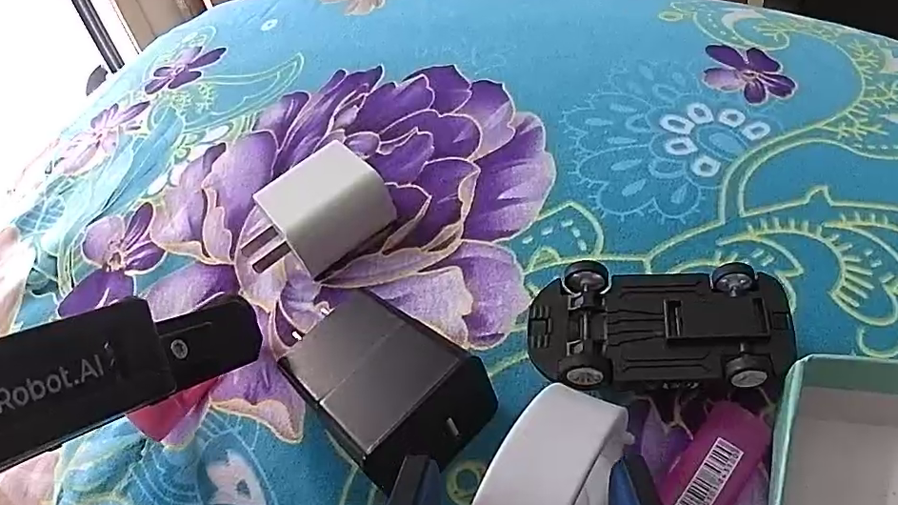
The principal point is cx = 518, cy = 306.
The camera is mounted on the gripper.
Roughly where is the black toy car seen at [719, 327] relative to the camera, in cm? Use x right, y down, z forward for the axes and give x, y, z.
(5.4, 0.1, 15.0)

